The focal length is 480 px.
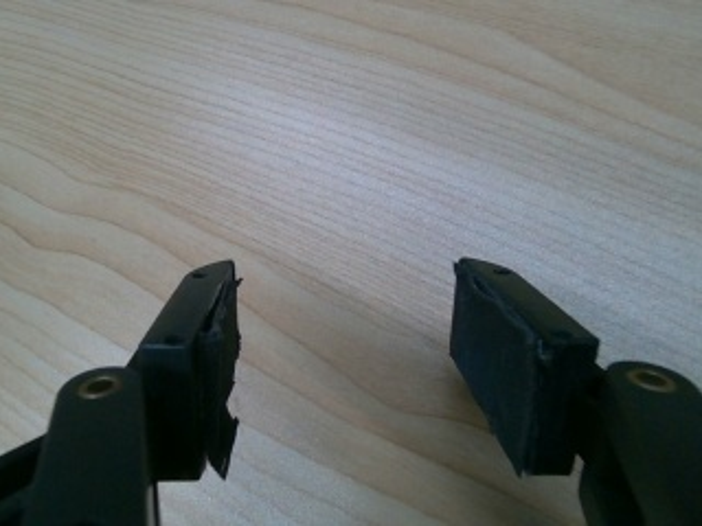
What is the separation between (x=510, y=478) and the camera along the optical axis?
110mm

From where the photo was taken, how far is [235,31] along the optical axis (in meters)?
0.171

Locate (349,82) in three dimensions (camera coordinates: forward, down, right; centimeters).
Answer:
(15.5, -5.9, -0.1)

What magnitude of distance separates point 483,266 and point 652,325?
0.169ft

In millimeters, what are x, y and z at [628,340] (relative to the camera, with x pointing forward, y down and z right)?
(117, 18, 64)

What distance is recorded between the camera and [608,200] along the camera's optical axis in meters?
0.128

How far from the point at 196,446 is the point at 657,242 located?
0.379 feet

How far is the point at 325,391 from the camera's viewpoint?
12.3 cm

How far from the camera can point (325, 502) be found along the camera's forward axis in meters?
0.114

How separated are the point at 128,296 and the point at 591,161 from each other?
0.453 ft

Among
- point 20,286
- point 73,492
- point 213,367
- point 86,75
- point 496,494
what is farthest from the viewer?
point 86,75

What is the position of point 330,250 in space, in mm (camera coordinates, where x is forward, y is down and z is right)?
(136, -3, -6)

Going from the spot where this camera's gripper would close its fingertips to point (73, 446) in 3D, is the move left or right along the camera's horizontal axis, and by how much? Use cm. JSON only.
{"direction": "left", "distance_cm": 3.0}

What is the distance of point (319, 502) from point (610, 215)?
0.334 ft

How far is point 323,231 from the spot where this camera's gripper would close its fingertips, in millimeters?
31

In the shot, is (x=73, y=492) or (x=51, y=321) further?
(x=51, y=321)

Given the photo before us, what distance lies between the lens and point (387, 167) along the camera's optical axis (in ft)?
0.465

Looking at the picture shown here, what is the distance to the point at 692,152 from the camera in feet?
0.421

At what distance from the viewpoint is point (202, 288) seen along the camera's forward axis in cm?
8.5

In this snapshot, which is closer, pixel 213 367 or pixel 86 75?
pixel 213 367

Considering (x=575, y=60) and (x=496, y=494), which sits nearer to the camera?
(x=496, y=494)

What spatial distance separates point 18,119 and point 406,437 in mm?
188

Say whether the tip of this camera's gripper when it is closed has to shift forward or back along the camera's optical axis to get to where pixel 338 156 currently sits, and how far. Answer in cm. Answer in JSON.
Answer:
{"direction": "forward", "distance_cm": 3.3}

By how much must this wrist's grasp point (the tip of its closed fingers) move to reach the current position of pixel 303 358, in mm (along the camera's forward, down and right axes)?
(14, 19, -11)

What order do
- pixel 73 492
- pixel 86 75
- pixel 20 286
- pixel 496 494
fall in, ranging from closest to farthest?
pixel 73 492 < pixel 496 494 < pixel 20 286 < pixel 86 75

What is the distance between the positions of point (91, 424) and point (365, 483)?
0.252ft

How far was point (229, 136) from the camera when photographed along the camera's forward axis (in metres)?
0.156
